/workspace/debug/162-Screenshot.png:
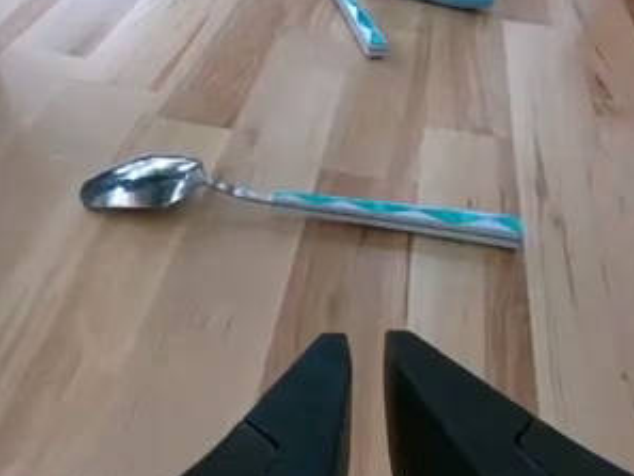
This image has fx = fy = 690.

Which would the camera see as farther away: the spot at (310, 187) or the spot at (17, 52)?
spot at (17, 52)

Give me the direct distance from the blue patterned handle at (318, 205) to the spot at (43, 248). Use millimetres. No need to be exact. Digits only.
105

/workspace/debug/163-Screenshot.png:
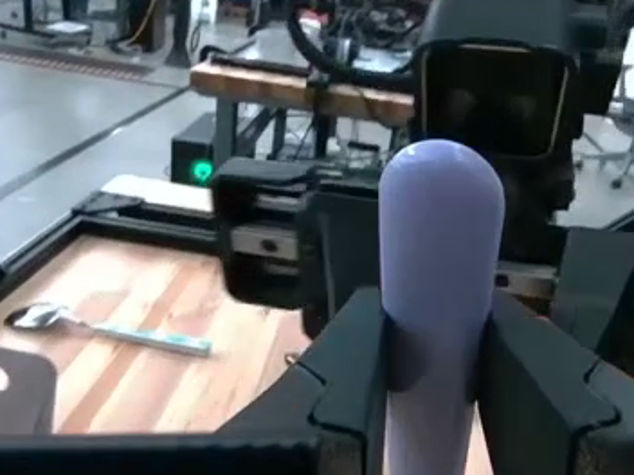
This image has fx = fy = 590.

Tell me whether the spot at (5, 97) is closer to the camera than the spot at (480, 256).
no

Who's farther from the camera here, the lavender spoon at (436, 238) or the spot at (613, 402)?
lavender spoon at (436, 238)

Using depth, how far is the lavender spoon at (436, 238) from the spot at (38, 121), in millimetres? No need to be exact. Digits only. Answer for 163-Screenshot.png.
4066

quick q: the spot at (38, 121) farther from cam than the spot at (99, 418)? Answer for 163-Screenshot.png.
yes

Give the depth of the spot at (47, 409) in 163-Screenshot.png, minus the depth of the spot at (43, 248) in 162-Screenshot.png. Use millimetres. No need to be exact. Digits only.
96

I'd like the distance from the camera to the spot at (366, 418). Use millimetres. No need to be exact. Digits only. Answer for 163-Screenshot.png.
65

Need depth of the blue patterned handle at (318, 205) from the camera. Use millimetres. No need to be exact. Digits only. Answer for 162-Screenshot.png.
275

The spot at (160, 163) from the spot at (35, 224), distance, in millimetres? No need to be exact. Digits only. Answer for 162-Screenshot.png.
55

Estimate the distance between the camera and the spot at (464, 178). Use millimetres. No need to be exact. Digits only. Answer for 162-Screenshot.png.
309

